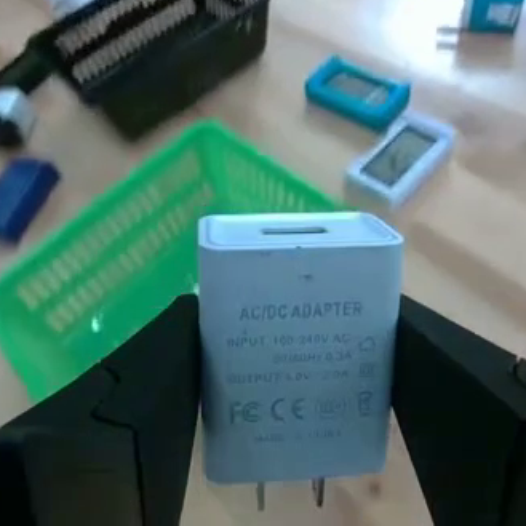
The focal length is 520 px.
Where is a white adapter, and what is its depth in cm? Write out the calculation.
Pixel: (301, 270)
Edge pixels: (203, 347), (392, 347)
Size in pixels = 392 - 203 = 189 px
Physical size ≈ 3.4 cm
Depth = focal length × physical size / size in pixels = 520 × 3.4 / 189 = 9.4 cm
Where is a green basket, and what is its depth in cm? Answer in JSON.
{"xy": [74, 299], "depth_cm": 28.3}
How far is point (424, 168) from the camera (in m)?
0.30
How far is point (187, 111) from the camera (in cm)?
38.4
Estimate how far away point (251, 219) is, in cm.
10.7
